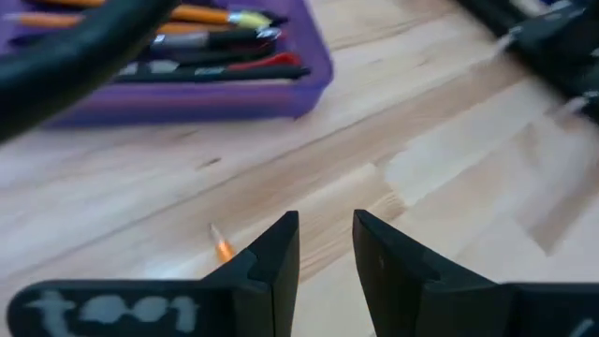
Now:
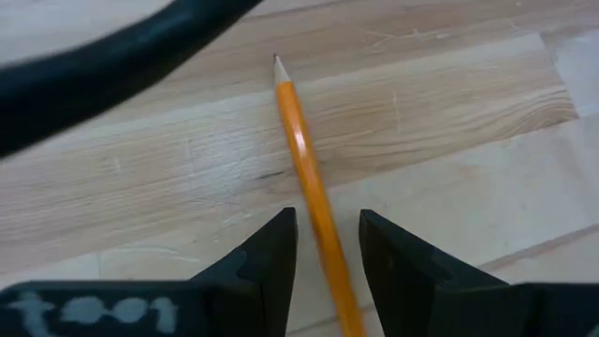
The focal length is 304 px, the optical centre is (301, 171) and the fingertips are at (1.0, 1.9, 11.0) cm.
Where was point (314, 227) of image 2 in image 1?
out of view
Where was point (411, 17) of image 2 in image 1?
[291, 172]
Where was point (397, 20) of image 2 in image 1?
[282, 176]
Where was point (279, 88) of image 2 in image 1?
[217, 246]
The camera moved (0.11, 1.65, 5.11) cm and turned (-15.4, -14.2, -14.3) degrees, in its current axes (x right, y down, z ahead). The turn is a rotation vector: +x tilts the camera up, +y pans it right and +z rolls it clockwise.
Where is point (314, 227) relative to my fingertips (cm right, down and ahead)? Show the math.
Match in image 1: out of view, so can't triangulate
Estimated depth ~ 9.2 cm
Right of the camera = (x - centre x) * depth / focal length = (314 - 301) * 9.2 / 304 = 0.4 cm
Down from the camera = (y - centre y) * depth / focal length = (227 - 171) * 9.2 / 304 = 1.7 cm
From the fingertips = (right, down, depth) - fingertips = (0.4, 1.7, 9.2) - (1.0, 1.9, 11.0) = (-0.6, -0.2, -1.8) cm
Between the fingers? yes
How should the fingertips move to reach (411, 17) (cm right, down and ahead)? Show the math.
Match in image 1: (291, 172)
Lens distortion: small
Without the rotation = (291, 172) rotated by (15.4, 14.2, 14.3) degrees = (379, 95)
Shift in y = 95 - 17 = 78 px
Pixels from centre = 95 - 171 = -76 px
Depth = (focal length * move down - pixels from centre * move ahead) / shift = (304 * 1.65 - (-76) * 5.11) / 78 = (501.6 - (-388.36)) / 78 = 889.96 / 78 = 11.4 cm
Right of the camera = (x - centre x) * depth / focal length = (411 - 301) * 11.4 / 304 = 4.1 cm
Down from the camera = (y - centre y) * depth / focal length = (17 - 171) * 11.4 / 304 = -5.8 cm
From the fingertips = (right, down, depth) - fingertips = (4.1, -5.8, 11.4) - (1.0, 1.9, 11.0) = (3.1, -7.7, 0.4) cm
Between the fingers? no
